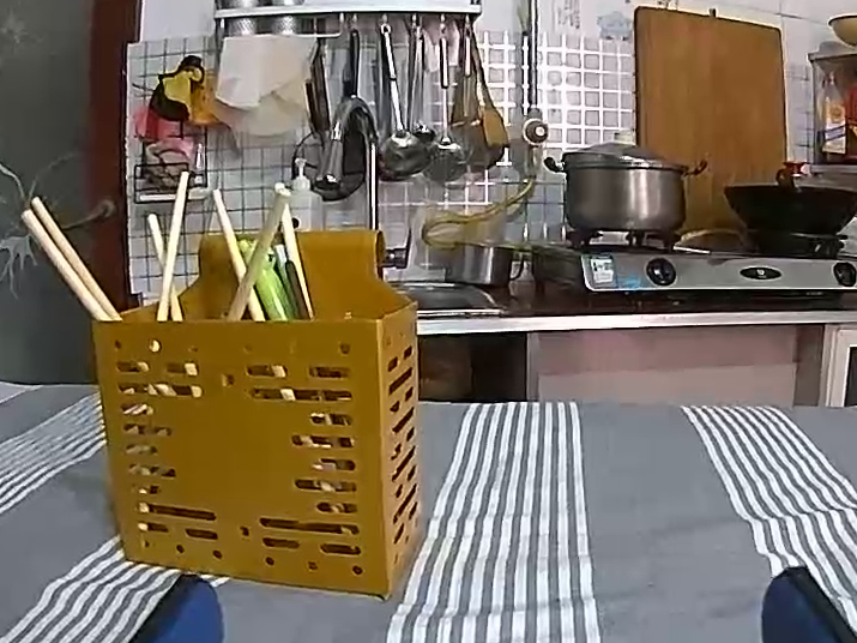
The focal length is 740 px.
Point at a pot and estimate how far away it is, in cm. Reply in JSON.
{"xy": [628, 188], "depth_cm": 134.5}
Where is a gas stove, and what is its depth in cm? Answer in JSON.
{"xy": [602, 270], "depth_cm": 124.7}
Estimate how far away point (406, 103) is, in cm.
155.2
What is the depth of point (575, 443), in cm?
53.6
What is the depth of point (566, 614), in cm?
30.8
